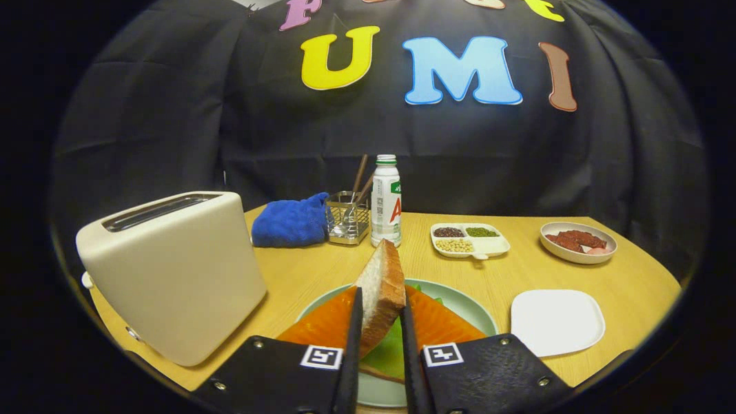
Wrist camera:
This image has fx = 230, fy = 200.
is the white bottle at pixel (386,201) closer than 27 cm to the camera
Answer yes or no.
no
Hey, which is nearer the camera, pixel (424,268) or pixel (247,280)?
pixel (247,280)
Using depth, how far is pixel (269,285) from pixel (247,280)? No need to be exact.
approx. 9 cm
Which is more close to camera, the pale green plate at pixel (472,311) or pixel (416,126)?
the pale green plate at pixel (472,311)
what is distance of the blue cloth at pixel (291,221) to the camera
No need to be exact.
approx. 46 cm
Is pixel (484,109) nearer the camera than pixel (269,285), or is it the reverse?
pixel (269,285)
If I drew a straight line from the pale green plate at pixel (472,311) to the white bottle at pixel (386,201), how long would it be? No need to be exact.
approx. 26 cm
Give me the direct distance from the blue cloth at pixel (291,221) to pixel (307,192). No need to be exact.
approx. 35 cm
